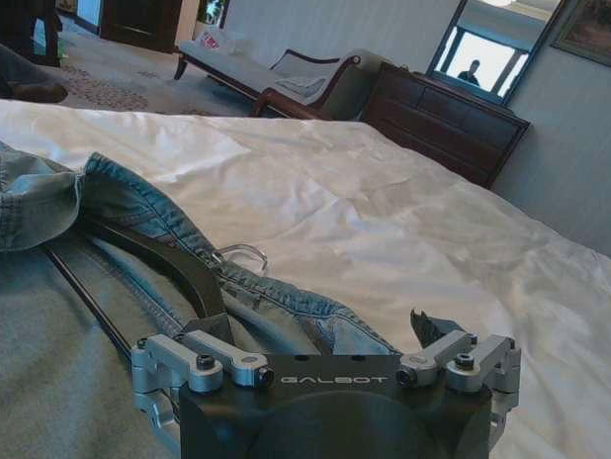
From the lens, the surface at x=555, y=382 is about 51 centimeters away.
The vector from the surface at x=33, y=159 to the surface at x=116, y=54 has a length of 403 centimeters.
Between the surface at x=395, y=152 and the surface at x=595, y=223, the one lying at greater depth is the surface at x=595, y=223.
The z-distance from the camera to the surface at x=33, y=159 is 43 centimeters.
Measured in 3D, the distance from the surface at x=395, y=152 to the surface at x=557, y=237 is 61 centimeters.
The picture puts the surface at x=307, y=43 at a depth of 375 centimeters.
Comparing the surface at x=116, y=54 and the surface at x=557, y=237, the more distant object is the surface at x=116, y=54.
